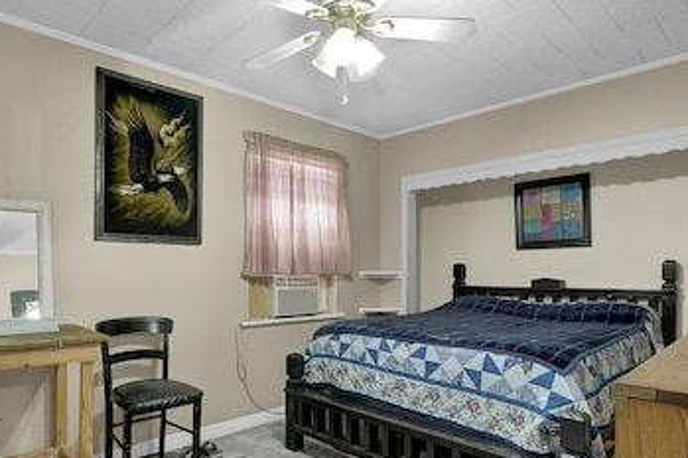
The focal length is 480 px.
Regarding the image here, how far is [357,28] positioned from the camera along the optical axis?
7.69 feet

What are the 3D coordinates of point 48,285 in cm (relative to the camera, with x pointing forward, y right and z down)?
(252, -166, 32)

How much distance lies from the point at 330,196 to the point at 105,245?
2.05 meters

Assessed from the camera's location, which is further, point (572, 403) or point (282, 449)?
point (282, 449)

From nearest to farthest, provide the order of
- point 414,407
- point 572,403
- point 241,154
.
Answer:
point 572,403 → point 414,407 → point 241,154

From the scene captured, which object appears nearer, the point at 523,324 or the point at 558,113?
the point at 523,324

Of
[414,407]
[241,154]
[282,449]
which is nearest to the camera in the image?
[414,407]

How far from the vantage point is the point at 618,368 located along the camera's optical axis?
8.52ft

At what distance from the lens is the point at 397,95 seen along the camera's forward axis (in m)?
4.00

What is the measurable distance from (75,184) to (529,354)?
268 cm

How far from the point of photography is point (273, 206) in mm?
3891

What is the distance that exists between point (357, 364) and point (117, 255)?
1.68m

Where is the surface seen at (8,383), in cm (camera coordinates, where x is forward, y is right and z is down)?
(242, -186, 86)

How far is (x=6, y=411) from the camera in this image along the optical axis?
7.87ft

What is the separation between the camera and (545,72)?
3.64 m

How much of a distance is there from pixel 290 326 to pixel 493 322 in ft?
5.29

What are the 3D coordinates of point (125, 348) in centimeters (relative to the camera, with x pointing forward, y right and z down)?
(291, -142, 78)

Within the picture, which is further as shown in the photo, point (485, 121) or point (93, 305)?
point (485, 121)

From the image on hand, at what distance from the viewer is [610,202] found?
405 cm

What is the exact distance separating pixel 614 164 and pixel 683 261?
2.87 feet

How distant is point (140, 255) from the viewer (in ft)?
10.2

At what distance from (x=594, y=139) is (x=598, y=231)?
0.76 m

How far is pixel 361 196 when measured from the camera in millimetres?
4834
